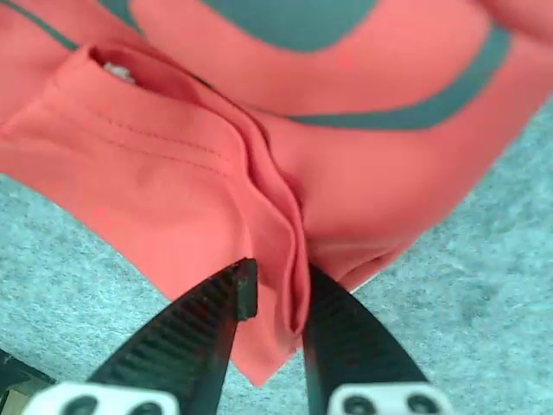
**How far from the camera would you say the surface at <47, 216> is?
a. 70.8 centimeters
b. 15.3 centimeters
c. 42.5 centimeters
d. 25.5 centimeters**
b

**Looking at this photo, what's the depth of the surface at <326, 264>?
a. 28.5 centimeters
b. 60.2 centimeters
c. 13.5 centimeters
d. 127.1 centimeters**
c

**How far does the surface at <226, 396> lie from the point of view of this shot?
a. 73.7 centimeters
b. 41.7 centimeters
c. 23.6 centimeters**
c

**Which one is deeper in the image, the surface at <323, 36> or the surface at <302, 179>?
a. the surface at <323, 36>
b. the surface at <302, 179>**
b

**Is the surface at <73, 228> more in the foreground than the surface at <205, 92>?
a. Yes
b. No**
b

